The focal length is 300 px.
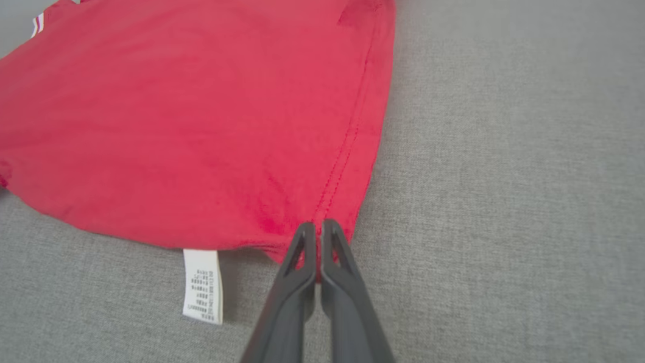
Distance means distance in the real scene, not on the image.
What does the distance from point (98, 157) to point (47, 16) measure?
0.895ft

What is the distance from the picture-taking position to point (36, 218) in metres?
0.179

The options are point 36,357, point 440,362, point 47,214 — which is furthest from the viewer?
point 47,214

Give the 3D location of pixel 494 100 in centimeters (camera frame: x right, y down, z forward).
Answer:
(9.6, -4.5, 17.3)

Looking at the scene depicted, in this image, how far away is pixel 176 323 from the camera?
131mm

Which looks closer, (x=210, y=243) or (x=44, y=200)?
(x=210, y=243)

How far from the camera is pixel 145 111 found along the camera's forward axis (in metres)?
0.209

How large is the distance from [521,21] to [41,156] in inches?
13.44

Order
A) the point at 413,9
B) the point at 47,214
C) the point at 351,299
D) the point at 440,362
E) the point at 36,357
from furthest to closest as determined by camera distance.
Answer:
the point at 413,9 > the point at 47,214 > the point at 36,357 > the point at 440,362 > the point at 351,299

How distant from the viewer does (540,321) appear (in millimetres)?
113

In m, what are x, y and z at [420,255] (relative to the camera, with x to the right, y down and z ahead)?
(0.043, 0.033, 0.133)

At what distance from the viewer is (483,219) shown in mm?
137

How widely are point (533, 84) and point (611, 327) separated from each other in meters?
0.131

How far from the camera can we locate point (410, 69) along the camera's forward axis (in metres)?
0.196

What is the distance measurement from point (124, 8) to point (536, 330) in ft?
1.372

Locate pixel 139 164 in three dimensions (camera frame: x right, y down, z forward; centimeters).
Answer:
(-11.3, -1.0, 18.3)

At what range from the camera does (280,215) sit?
153 millimetres

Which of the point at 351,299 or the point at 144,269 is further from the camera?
the point at 144,269

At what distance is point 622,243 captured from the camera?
0.401 ft

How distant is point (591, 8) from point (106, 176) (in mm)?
342

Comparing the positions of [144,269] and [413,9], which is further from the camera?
[413,9]

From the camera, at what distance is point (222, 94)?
206 mm

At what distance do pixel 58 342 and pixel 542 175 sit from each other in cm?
25.0
